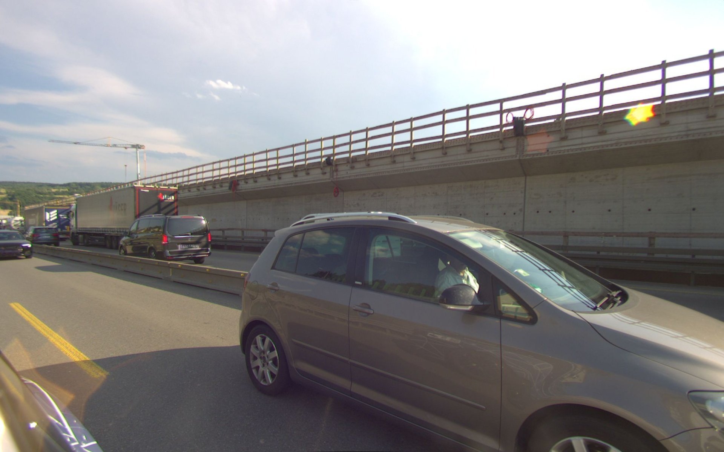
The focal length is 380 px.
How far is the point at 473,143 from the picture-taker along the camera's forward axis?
1534cm

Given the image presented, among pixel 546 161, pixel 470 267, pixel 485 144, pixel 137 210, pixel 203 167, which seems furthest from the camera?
pixel 203 167

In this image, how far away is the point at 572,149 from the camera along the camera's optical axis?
42.5ft

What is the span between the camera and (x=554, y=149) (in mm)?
13337

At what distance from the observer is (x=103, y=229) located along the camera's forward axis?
2682 cm

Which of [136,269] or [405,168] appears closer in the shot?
[136,269]

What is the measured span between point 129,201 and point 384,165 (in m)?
16.2

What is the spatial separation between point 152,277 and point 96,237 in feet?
76.8

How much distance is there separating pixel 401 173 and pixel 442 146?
238 centimetres

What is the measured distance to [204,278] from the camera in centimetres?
927

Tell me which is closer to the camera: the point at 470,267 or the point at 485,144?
the point at 470,267

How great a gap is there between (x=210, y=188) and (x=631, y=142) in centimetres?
2697

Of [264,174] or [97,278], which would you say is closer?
[97,278]

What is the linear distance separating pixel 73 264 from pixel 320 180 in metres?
12.0

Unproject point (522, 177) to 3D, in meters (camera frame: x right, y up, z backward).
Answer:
(6.61, 1.83, -15.01)

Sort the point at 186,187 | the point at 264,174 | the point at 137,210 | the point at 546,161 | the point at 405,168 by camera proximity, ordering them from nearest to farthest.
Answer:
the point at 546,161 → the point at 405,168 → the point at 137,210 → the point at 264,174 → the point at 186,187

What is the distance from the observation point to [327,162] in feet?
67.4

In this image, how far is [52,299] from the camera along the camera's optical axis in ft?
26.7

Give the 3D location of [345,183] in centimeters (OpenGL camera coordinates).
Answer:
(-60, 216, -2035)

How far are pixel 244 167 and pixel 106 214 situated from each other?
10.2 meters

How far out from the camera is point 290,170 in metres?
23.1

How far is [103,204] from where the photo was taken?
2680 centimetres

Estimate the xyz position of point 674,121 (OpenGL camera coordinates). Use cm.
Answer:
(944, 298, -1117)
